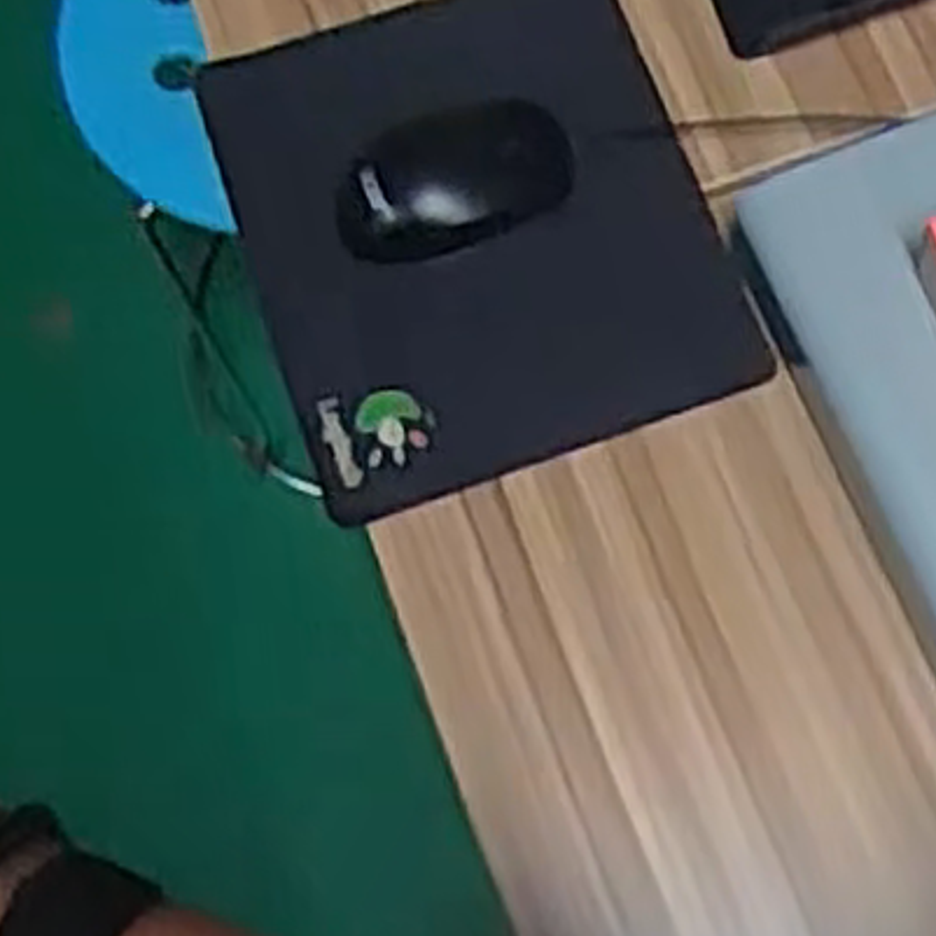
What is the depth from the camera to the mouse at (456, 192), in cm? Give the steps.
Edge pixels: (337, 218), (569, 141)
Physical size across the line of sight: about 10.9 cm
Size in the image = sqrt((569 - 337)^2 + (218 - 141)^2) = 244 px
Focal length: about 1800 px
Distance from the camera = focal length * physical size / size in the image = 1800 * 10.9 / 244 = 80.4 cm
